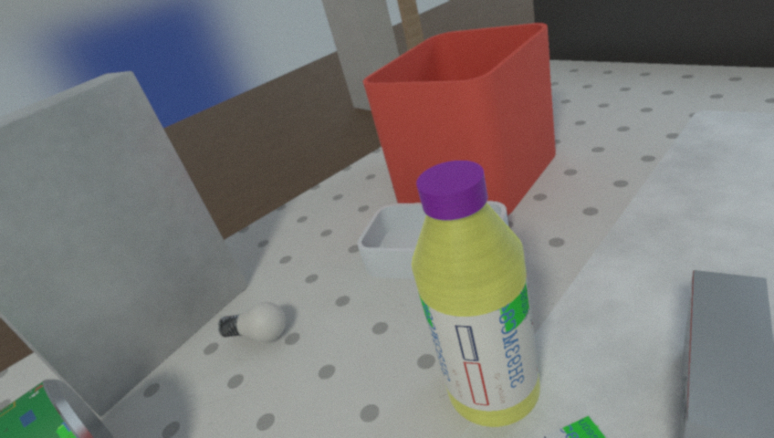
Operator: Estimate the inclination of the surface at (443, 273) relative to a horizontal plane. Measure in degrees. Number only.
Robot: 64
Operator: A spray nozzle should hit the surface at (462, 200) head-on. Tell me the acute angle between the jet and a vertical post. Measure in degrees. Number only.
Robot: 90
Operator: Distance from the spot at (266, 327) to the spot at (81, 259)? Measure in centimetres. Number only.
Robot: 13.3
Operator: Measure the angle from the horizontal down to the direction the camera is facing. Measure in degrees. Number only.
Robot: 32
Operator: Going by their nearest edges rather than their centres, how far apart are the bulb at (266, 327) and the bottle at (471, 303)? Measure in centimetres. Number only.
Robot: 13.5
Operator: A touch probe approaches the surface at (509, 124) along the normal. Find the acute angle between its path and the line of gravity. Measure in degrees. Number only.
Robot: 90
